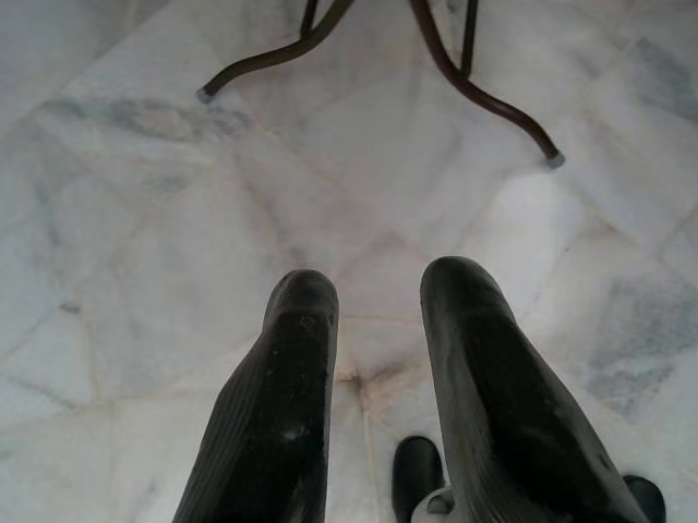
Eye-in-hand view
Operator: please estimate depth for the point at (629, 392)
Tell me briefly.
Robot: 0.639 m, roughly.
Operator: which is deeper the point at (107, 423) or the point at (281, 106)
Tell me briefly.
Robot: The point at (281, 106) is farther.
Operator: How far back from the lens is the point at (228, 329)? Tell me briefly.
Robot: Depth: 0.666 m.
